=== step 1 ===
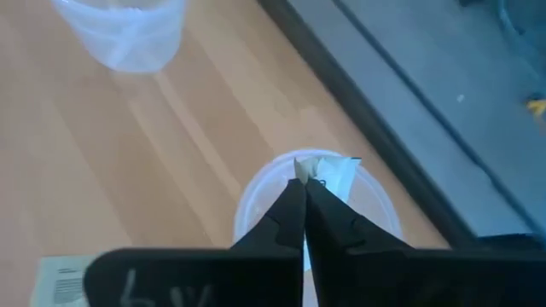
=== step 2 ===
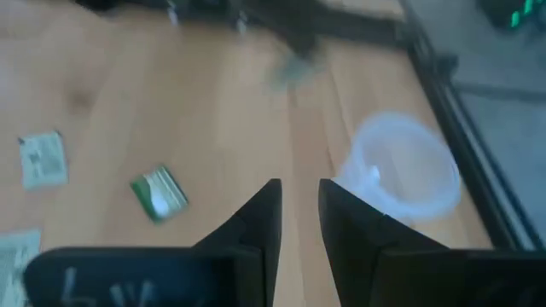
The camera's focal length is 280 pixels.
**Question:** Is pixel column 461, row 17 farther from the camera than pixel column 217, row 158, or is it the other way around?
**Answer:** pixel column 461, row 17

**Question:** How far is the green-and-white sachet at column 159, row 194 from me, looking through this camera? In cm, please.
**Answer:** 27.7

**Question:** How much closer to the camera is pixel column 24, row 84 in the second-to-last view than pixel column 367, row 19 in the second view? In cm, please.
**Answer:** 28.7

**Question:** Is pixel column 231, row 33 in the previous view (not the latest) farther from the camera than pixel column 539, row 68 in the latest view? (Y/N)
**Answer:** N

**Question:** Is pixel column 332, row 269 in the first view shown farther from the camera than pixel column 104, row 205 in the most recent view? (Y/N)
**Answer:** N

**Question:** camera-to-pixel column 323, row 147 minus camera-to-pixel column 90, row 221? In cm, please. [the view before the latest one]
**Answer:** 8.2

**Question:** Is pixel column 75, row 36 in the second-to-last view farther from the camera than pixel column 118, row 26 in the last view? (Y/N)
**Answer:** N

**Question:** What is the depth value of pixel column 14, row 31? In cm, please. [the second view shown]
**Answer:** 35.3

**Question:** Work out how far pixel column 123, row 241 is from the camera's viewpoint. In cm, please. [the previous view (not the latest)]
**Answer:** 20.6

